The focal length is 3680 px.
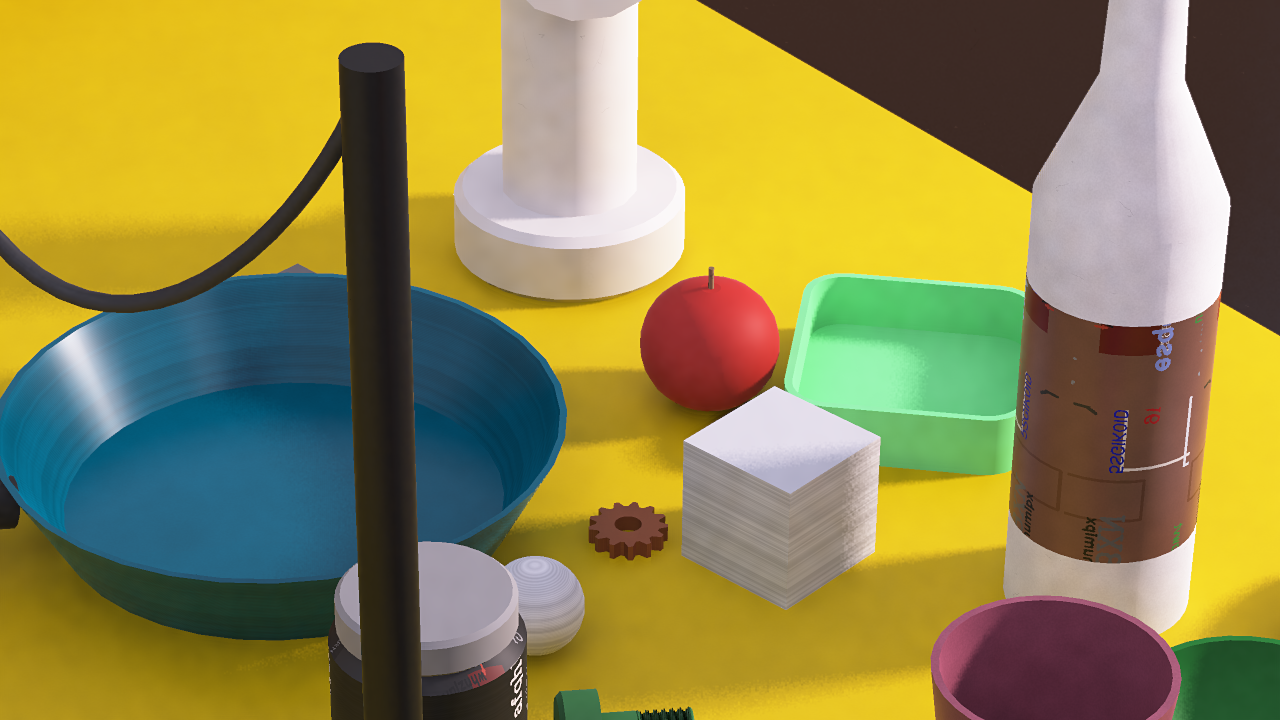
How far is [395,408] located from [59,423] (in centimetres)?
46.4

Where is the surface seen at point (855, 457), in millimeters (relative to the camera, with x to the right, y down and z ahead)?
(88, 40, 1498)

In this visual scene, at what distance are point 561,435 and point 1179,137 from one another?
30.0cm

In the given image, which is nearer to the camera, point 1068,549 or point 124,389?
point 1068,549

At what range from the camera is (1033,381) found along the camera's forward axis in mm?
1442

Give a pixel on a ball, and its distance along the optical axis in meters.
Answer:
(547, 602), 1.449 meters

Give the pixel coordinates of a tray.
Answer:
(914, 366)

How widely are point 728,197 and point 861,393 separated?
0.627ft

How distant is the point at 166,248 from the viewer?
68.76 inches

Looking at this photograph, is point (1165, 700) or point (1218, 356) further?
point (1218, 356)

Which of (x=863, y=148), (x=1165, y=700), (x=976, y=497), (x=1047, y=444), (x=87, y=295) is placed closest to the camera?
(x=87, y=295)

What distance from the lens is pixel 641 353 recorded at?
63.74 inches

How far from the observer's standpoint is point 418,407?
1622mm

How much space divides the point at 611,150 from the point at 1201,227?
0.381 m

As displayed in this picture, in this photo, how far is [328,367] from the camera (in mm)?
1638

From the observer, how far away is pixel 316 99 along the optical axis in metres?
1.877

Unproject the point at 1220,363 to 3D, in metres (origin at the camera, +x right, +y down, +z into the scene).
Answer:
(0.263, 0.002, 1.667)

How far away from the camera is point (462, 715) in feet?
4.255

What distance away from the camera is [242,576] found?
4.957 feet
